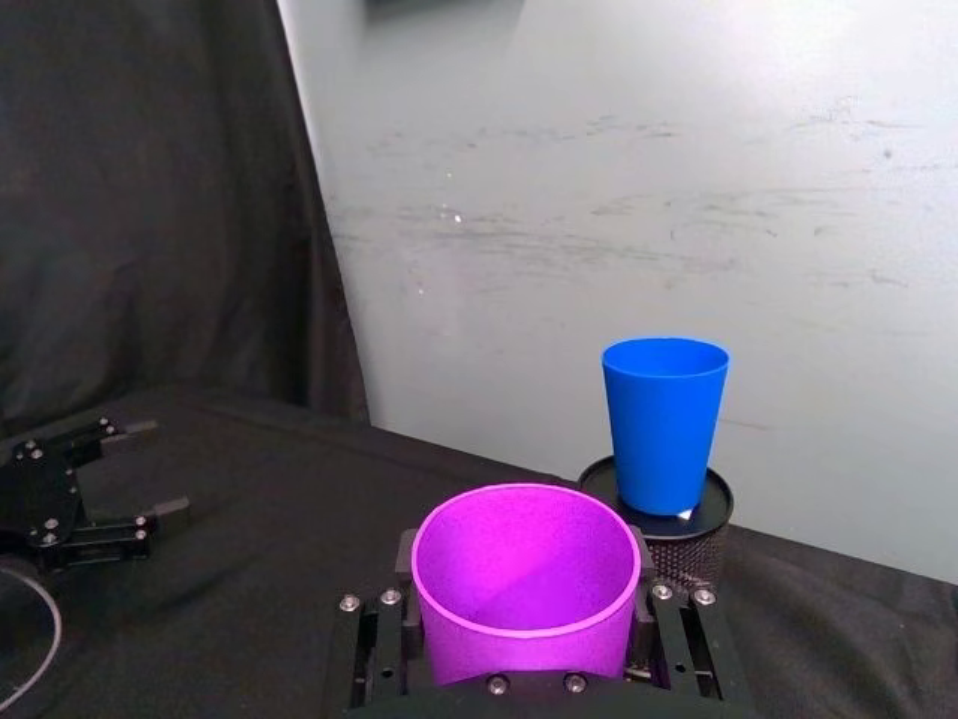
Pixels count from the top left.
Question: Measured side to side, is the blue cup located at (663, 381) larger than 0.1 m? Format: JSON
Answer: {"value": false}

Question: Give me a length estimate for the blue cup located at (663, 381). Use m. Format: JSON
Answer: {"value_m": 0.096}

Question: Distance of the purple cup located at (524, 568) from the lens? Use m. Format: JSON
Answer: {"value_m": 0.163}

